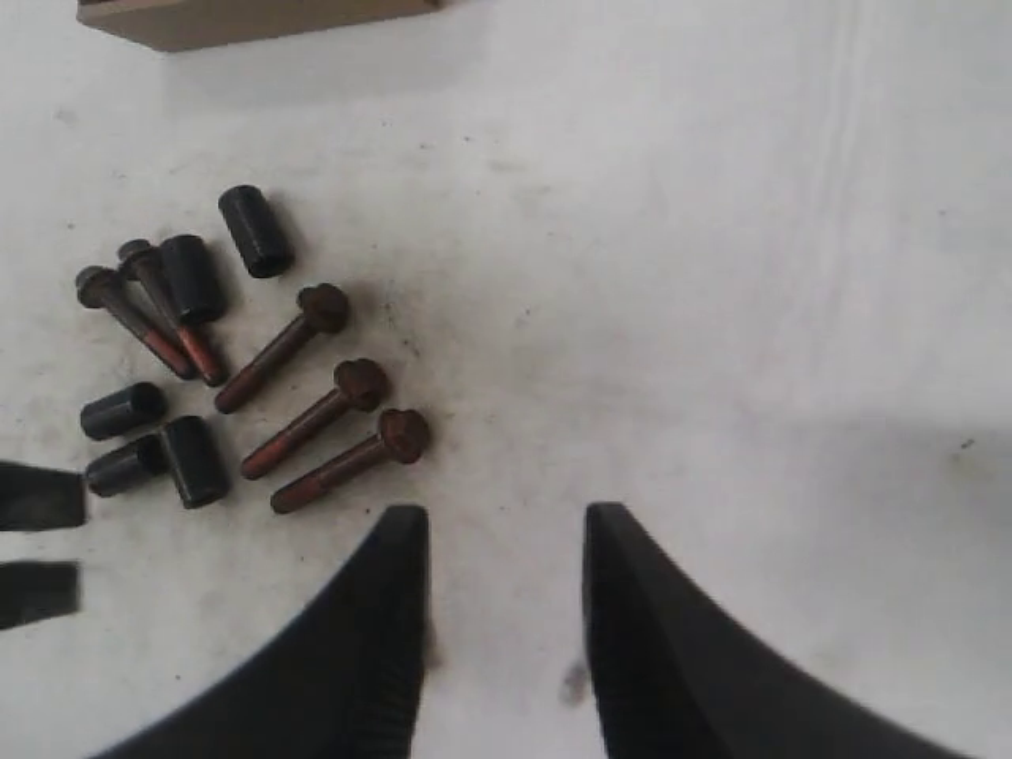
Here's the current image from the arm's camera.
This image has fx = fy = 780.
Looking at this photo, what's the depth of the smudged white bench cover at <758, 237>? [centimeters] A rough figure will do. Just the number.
22
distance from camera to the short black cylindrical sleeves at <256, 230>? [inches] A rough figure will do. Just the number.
12
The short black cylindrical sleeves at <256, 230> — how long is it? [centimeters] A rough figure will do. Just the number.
4
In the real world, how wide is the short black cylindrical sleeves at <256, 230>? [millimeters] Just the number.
19
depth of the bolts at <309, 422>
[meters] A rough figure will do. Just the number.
0.29
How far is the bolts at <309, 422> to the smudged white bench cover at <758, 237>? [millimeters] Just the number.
170
